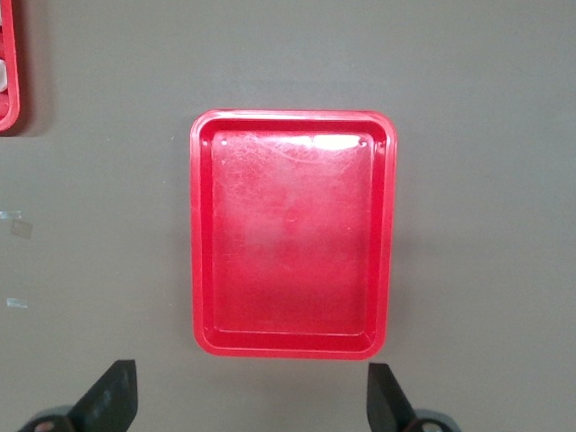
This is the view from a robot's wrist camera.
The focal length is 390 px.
<question>what is distance of the surface at (534, 373) to the camera
A rough figure will do.</question>
<answer>563mm</answer>
<question>what is distance of the surface at (130, 356) to the camera
A rough figure will do.</question>
<answer>575mm</answer>
<question>what is distance of the surface at (134, 25) to the camera
A rough figure will do.</question>
<answer>521mm</answer>
<question>what is distance of the surface at (463, 140) to the camera
A rough figure will do.</question>
<answer>527mm</answer>
<question>what is distance of the surface at (201, 290) to the camera
A rough figure will do.</question>
<answer>531mm</answer>
<question>what is distance of the surface at (180, 267) to the camera
A rough figure will do.</question>
<answer>557mm</answer>
<question>Estimate depth: the surface at (322, 408). A rough figure will do.</question>
<answer>578mm</answer>
